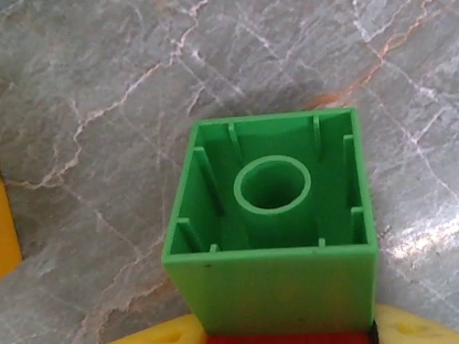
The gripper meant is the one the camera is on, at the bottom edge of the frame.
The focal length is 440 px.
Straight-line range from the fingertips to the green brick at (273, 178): 4 cm.
